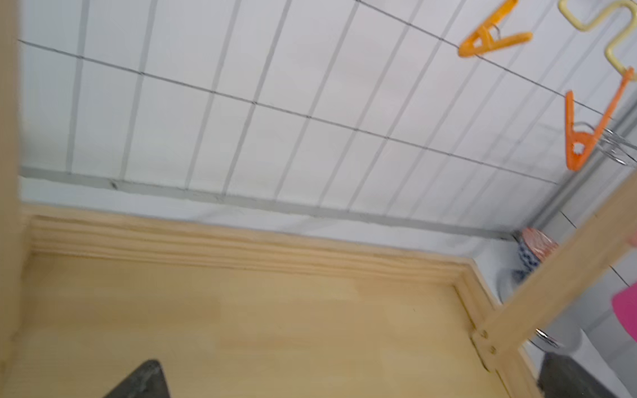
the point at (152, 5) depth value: 34.9 centimeters.
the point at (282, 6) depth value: 38.5 centimeters.
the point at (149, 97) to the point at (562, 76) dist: 58.6 centimeters.
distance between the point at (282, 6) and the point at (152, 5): 12.5 centimeters.
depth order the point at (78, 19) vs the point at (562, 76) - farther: The point at (562, 76).
